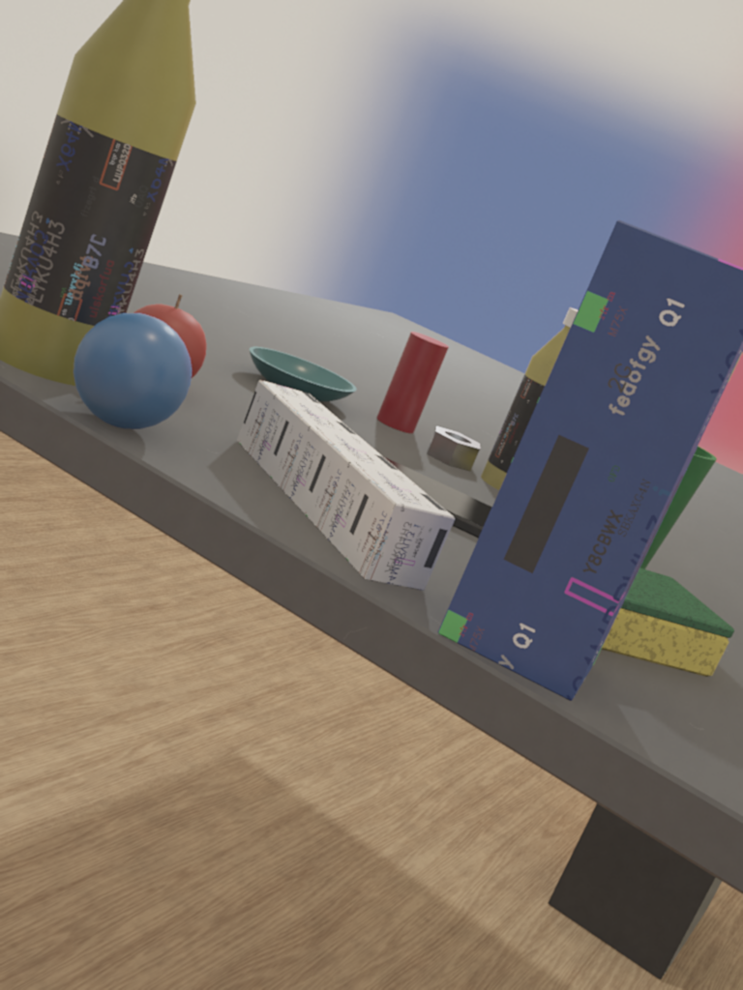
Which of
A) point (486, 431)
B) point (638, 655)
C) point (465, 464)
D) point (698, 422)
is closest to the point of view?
point (698, 422)

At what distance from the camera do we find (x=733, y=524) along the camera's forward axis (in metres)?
1.202

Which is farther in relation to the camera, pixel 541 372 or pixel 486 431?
pixel 486 431

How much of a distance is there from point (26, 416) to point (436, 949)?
1565mm

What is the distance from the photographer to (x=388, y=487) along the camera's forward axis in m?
0.602

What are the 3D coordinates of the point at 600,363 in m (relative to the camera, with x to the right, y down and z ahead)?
(0.101, -0.058, 0.514)

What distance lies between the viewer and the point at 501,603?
542mm

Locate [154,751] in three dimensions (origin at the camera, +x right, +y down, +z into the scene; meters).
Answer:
(-0.415, 0.490, 2.221)

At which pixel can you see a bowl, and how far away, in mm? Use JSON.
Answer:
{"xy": [302, 371], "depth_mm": 1014}

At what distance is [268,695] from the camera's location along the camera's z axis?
8.628 feet

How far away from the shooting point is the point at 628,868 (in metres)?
2.161

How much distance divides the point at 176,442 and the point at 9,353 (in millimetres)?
121

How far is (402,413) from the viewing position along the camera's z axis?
985 mm

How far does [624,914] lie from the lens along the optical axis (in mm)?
2168

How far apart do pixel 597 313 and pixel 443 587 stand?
18.3 centimetres

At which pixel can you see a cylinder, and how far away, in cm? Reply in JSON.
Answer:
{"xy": [412, 382], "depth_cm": 97.8}

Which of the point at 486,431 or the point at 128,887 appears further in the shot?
the point at 128,887

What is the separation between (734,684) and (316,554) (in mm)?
256

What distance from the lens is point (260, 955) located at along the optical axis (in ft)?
5.856
